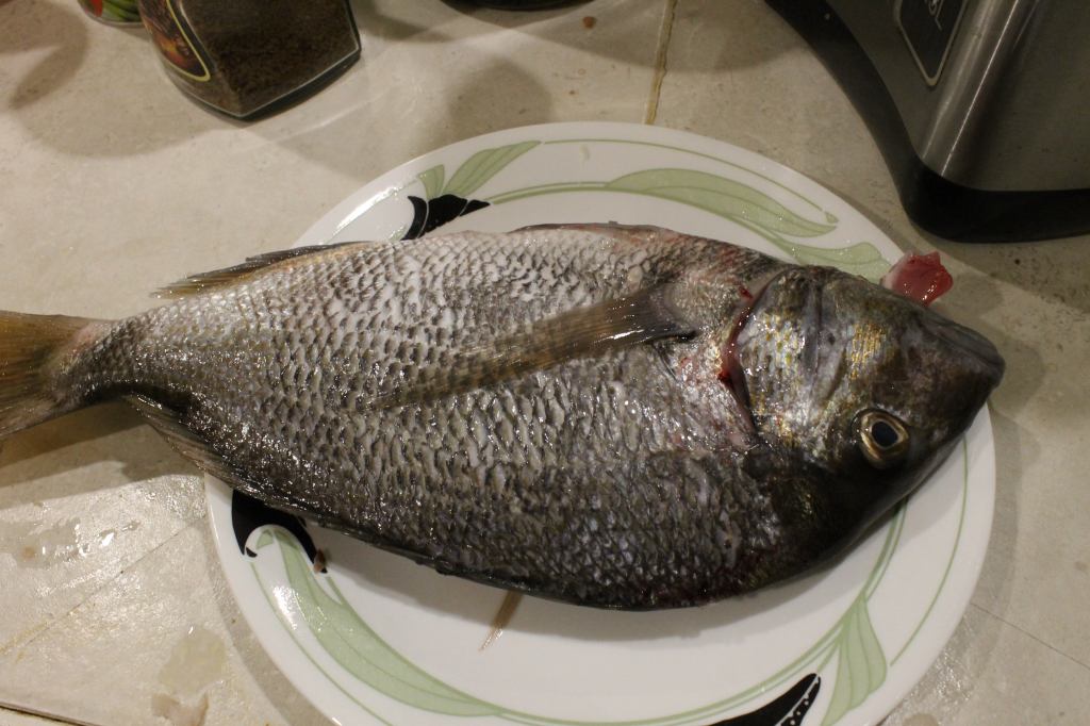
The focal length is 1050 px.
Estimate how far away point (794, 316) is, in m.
0.322
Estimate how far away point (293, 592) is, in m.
0.350
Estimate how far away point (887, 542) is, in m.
0.337
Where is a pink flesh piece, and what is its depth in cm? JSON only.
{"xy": [919, 278], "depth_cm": 35.0}
